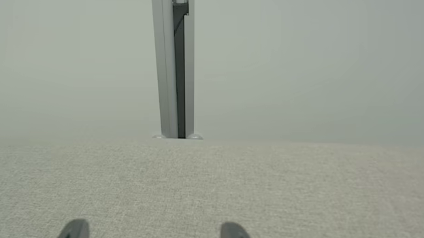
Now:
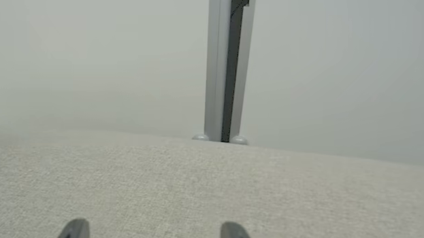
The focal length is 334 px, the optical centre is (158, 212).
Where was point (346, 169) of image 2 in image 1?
[274, 151]
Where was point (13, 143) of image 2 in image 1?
out of view
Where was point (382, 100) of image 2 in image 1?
[316, 91]
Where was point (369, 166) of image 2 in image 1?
[295, 147]
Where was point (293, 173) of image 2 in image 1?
[229, 157]
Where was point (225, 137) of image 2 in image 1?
[182, 134]
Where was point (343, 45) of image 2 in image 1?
[276, 44]
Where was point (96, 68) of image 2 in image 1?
[54, 80]
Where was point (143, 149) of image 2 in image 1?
[99, 148]
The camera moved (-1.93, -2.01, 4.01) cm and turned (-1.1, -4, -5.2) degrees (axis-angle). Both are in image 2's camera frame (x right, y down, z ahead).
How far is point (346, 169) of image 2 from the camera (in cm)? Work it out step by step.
In image 1: (274, 151)
Lens distortion: small
Corrected for the turn = (274, 151) rotated by (1.1, 4, 5.2) degrees = (307, 155)
Shift in x = 307 − 346 = -39 px
Pixels from centre = 307 − 158 = 149 px
Depth = (focal length × move right − pixels from centre × move ahead) ÷ shift = (334 × (-1.93) − 149 × 4.01) ÷ (-39) = (-644.62 − 597.49) ÷ (-39) = -1242.11 ÷ (-39) = 31.8 cm
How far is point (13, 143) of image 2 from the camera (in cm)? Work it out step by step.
In image 1: out of view, so can't triangulate
Estimated depth ≈ 37.9 cm
